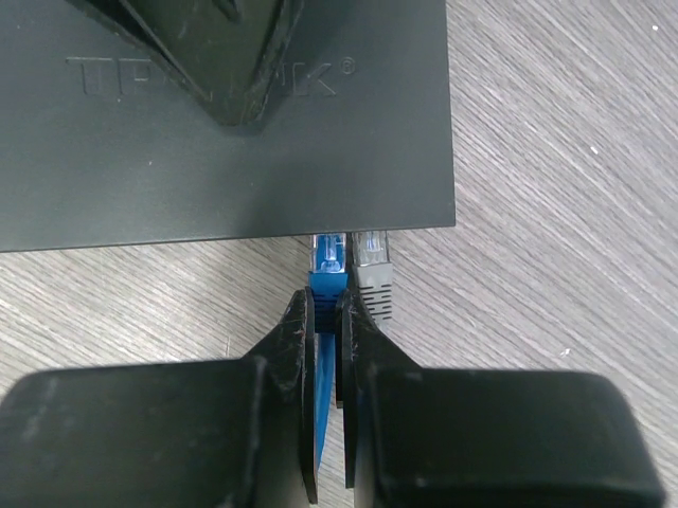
The blue plug near (328, 277) to the surface at (617, 83), how far, in mm? Number only.
158
Say which is nearer to the lens: the surface at (178, 307) or the switch near (213, 138).
switch near (213, 138)
How far would I have to move to get from the grey plug near (373, 270) to the switch near (213, 138) in a straight line, in mm? Number only.
68
From the camera's point of view, is the grey plug near (373, 270) or the surface at (40, 187) farther away?
grey plug near (373, 270)
